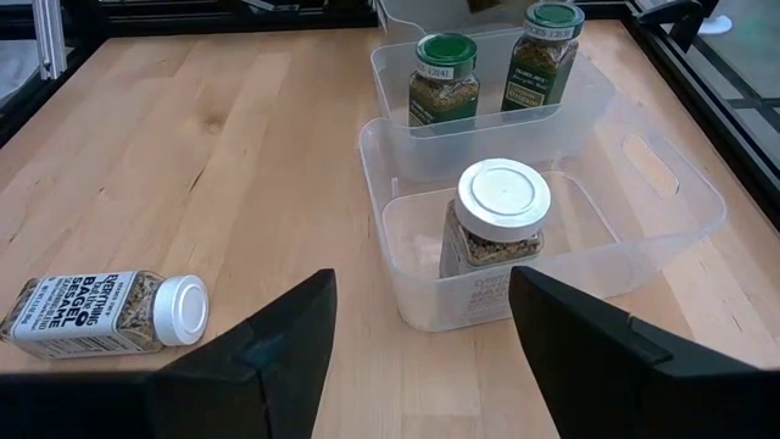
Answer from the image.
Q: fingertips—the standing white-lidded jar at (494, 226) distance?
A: The standing white-lidded jar at (494, 226) is 89 millimeters away.
